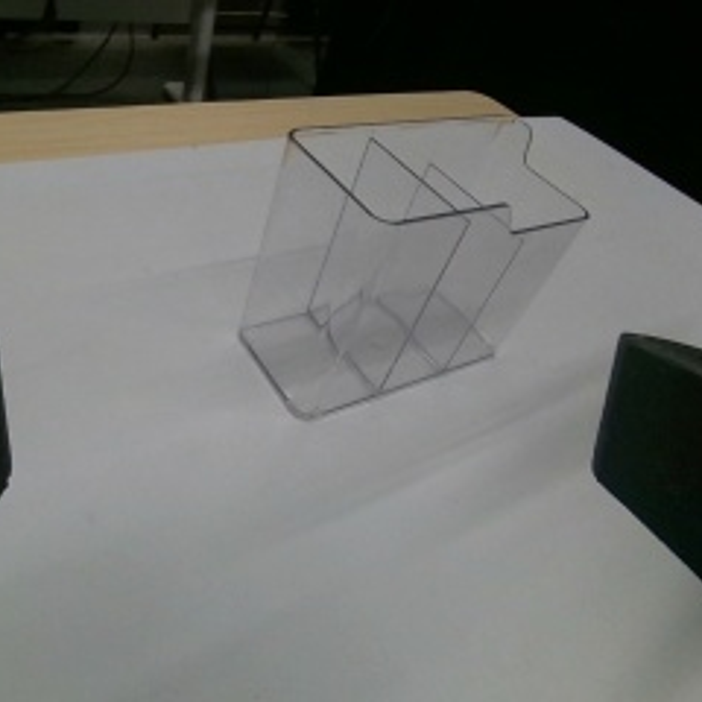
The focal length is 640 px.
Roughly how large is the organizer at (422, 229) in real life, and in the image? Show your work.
Actual span ≈ 13.7 cm
Edges: (251, 277), (561, 256)
Apparent span = sqrt((561 - 251)^2 + (277 - 256)^2) = 311 px
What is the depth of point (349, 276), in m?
0.219
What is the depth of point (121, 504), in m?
0.225
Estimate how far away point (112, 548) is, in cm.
21.3
